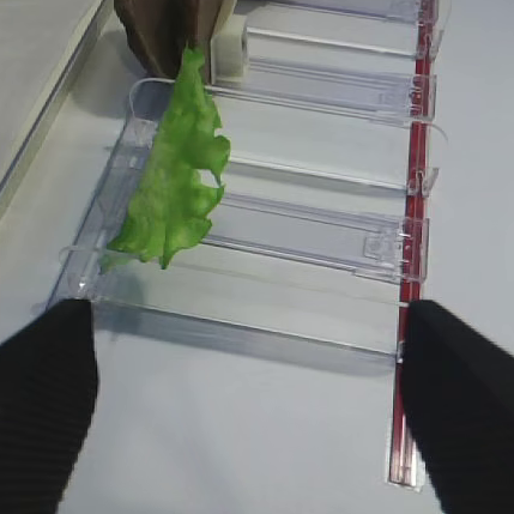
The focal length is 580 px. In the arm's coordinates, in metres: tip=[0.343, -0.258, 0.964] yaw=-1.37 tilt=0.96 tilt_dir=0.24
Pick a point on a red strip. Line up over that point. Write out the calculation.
Red strip: pixel (403, 447)
Going straight down, the gripper lands at: (264, 469)
Offset right in the image ≈ 0.062 m
Offset up in the image ≈ 0.010 m
Image right, in the arm's axes = (cos(yaw), sin(yaw)) = (cos(-1.37), sin(-1.37)) = (0.199, -0.980)
Image up, in the arm's axes = (-sin(yaw), cos(yaw)) = (0.980, 0.199)
Move = offset right × image right + offset up × image up = 0.062 × (0.199, -0.980) + 0.010 × (0.980, 0.199) = (0.022, -0.059) m
New position = tip + move = (0.343, -0.258) + (0.022, -0.059) = (0.365, -0.317) m
Length of the move = √(0.022² + (-0.059)²) = 0.063 m
Lined up already (within 0.02 m)? 0.063 ≥ 0.02, so no
